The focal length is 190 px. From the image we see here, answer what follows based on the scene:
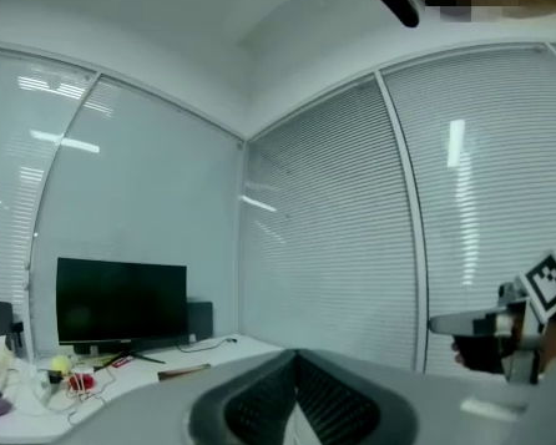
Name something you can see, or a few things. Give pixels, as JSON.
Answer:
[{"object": "thin dark strip", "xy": [185, 372]}]

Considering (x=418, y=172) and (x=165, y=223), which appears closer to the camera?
(x=418, y=172)

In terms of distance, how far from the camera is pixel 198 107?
1433mm

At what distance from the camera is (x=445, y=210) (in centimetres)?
62.9

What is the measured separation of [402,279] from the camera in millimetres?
666

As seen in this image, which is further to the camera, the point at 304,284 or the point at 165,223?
the point at 165,223

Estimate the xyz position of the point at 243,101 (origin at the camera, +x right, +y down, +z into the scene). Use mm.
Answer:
(-354, -1265, 1846)

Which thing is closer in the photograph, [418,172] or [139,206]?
[418,172]

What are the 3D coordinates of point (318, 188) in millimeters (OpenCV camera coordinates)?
(218, -186, 1020)

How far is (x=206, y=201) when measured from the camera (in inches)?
53.38

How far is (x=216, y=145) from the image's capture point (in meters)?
1.51

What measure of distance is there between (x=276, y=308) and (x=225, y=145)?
138.0cm

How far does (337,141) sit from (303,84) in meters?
0.66

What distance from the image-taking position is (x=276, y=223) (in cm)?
115.3

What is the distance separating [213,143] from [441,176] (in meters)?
1.54

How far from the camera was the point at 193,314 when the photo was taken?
104.2 cm

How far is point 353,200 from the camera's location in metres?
0.88

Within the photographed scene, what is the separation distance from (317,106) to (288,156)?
0.39 metres
